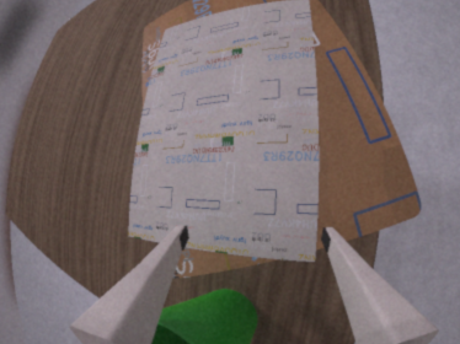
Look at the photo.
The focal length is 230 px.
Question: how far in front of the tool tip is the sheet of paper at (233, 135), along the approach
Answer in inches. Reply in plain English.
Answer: Depth-wise, along the approach, the sheet of paper lies in front of the fingers by 3.4 inches.

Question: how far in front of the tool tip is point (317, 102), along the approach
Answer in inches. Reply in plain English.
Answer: Depth-wise, along the approach, point (317, 102) lies in front of the fingers by 3.1 inches.

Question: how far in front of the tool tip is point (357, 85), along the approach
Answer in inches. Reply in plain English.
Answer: Depth-wise, along the approach, point (357, 85) lies in front of the fingers by 3.1 inches.

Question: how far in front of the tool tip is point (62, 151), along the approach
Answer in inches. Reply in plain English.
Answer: Depth-wise, along the approach, point (62, 151) lies in front of the fingers by 7.4 inches.

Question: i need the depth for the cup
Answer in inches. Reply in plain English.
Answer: The estimated depth of the cup from the camera is 4.4 inches.

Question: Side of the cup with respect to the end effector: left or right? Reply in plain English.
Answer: The cup is positioned to the gripper's left.

